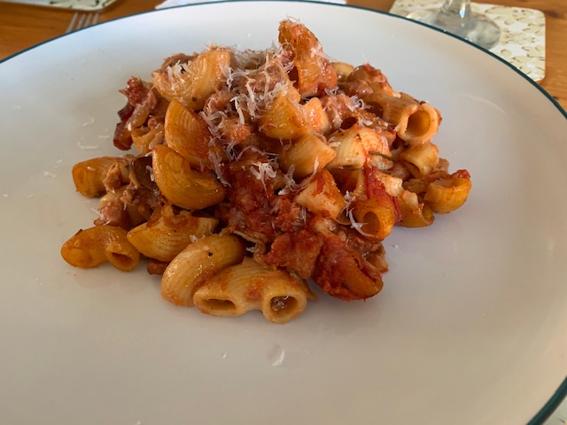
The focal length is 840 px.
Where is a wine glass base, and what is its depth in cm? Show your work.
Position in the image: (462, 26)
Edge pixels: (407, 14), (499, 36)
Apparent size = sqrt((499 - 407)**2 + (36 - 14)**2) = 95 px
True size ~ 5.5 cm
Distance from the camera = focal length * true size / apparent size = 840 * 5.5 / 95 = 48.6 cm
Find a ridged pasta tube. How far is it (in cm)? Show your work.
Position in the image: (252, 292)
Edge pixels: (196, 291), (308, 294)
Apparent size = sqrt((308 - 196)**2 + (294 - 291)**2) = 112 px
True size ~ 4.1 cm
Distance from the camera = focal length * true size / apparent size = 840 * 4.1 / 112 = 30.7 cm
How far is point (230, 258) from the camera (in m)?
0.320
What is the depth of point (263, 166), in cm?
31.6
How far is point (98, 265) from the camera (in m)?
0.326
